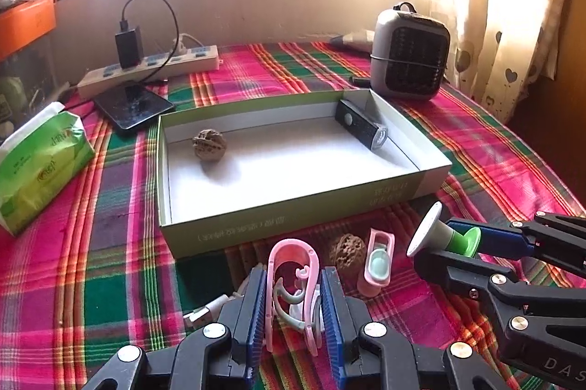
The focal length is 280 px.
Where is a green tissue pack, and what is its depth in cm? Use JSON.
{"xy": [58, 134], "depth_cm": 21.5}
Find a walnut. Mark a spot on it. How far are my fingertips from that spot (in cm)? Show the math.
Where the fingertips would meet: pixel (292, 277), depth ≈ 13.1 cm
Walnut: pixel (209, 145), depth ≈ 24.0 cm
Ahead = object depth - fingertip depth = 24.0 - 13.1 = 10.9 cm
Right of the fingertips ≈ -7.3 cm
Down from the fingertips ≈ -8.7 cm
Distance = √(ahead² + right² + down²) = √(10.9² + (-7.3)² + (-8.7)²) = 15.7 cm
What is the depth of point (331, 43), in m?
0.542
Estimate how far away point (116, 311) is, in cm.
15.3
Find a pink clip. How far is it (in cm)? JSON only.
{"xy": [378, 261], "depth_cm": 17.0}
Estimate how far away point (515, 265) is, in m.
0.191
